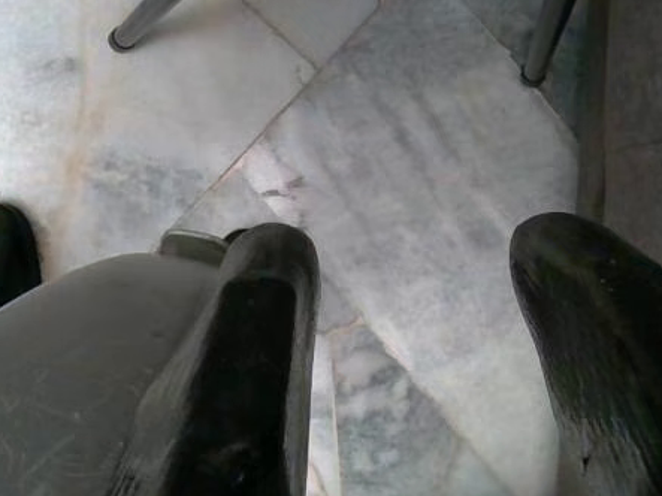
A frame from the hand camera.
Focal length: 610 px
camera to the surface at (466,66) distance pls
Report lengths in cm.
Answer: 63.8 cm or so.
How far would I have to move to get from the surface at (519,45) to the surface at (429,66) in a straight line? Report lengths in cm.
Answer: That's roughly 10.0 cm.
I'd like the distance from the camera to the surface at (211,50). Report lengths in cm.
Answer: I'd estimate 63.1 cm.
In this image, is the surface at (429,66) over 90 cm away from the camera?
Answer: no
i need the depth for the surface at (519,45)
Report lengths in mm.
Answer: Somewhere near 635 mm.
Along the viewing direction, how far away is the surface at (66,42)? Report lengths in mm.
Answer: Its depth is about 609 mm.
